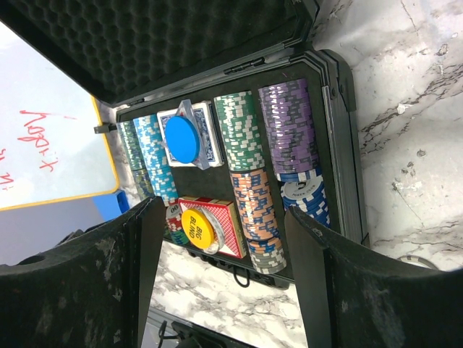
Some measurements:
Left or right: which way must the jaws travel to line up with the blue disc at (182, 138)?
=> Left.
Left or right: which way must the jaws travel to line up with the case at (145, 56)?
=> Left.
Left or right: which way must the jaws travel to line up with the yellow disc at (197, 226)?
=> Left.
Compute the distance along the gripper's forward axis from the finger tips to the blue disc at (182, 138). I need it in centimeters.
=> About 13.4 centimeters.
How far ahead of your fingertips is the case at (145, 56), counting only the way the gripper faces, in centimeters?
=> About 21.6 centimeters.
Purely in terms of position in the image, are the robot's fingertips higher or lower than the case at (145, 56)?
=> Lower.
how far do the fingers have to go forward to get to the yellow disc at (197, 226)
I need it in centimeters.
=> About 8.3 centimeters.
